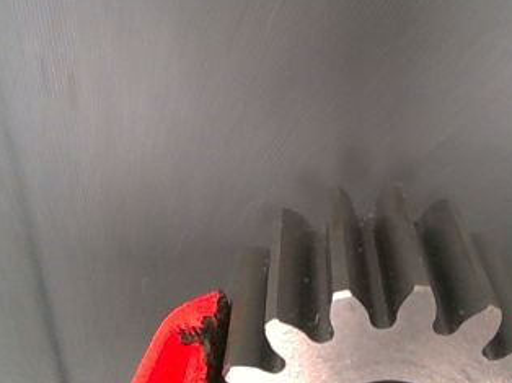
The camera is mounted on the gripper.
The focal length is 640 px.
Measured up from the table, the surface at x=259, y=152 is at 0 cm.
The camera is 10 cm above the table.
